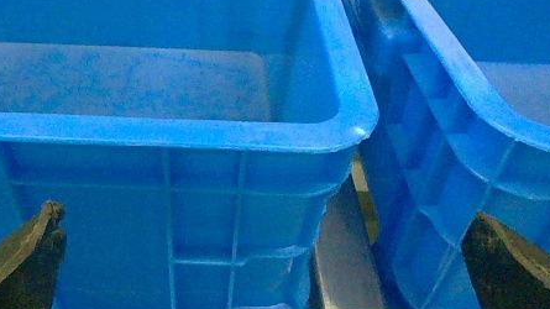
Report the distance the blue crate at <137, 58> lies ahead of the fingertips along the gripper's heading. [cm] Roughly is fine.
approx. 39 centimeters
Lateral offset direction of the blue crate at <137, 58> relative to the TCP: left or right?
left
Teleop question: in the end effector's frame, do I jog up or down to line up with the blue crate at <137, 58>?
down
